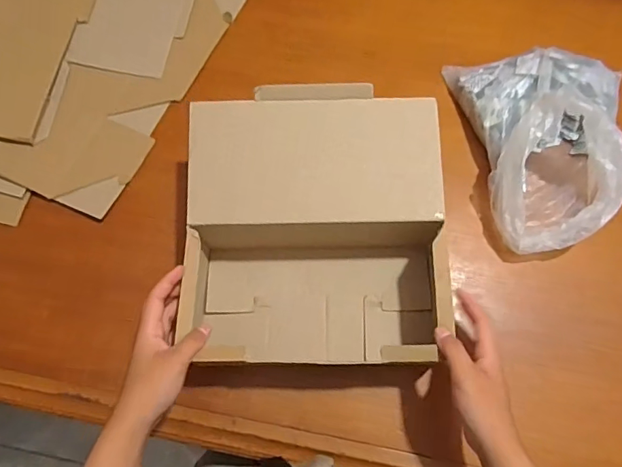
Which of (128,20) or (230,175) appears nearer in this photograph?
(230,175)

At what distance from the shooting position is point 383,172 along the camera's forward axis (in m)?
0.50

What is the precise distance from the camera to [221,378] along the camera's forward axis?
533mm

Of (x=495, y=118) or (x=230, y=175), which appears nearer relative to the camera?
(x=230, y=175)

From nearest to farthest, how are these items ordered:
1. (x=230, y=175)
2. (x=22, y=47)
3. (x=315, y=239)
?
(x=230, y=175) < (x=315, y=239) < (x=22, y=47)

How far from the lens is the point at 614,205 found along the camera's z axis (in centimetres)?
52.1

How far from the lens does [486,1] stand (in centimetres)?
70.0

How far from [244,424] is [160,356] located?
0.15 meters

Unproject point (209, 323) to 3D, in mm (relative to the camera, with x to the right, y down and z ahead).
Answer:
(-119, 105, 550)

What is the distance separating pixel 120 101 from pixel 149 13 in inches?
5.66

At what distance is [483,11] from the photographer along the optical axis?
2.281 feet

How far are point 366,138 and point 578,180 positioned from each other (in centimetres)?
27.9

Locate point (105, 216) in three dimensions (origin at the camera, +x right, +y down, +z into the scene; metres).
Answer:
(-0.261, -0.021, 0.599)

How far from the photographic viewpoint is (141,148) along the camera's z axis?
0.63 meters

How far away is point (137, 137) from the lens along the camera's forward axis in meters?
0.63

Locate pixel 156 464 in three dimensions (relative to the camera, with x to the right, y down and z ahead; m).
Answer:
(-0.376, 0.561, 1.149)

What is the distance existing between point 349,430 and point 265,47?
0.52m

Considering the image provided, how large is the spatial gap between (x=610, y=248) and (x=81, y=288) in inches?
25.31

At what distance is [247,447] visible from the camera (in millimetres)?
519

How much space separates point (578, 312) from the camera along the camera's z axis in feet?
1.78

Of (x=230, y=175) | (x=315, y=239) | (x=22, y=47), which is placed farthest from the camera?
(x=22, y=47)

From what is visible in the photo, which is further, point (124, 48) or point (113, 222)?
point (124, 48)

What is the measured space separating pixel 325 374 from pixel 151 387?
199mm
